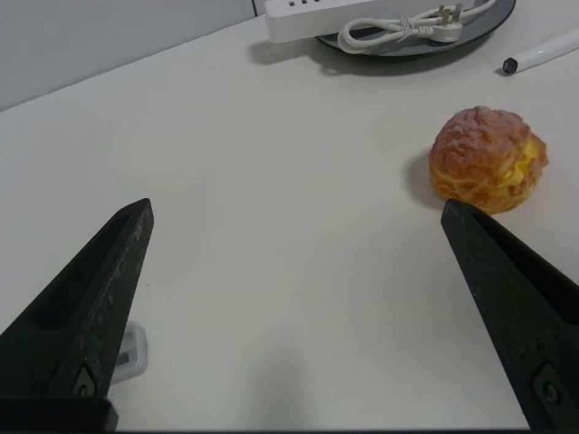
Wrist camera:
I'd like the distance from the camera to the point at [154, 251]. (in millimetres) Roughly 326 millimetres.
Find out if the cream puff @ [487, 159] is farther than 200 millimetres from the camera yes
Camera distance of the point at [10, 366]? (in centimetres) Depth: 6 centimetres.
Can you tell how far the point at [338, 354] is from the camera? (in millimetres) The camera is 252 millimetres from the point at [338, 354].
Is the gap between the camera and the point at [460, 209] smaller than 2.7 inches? no
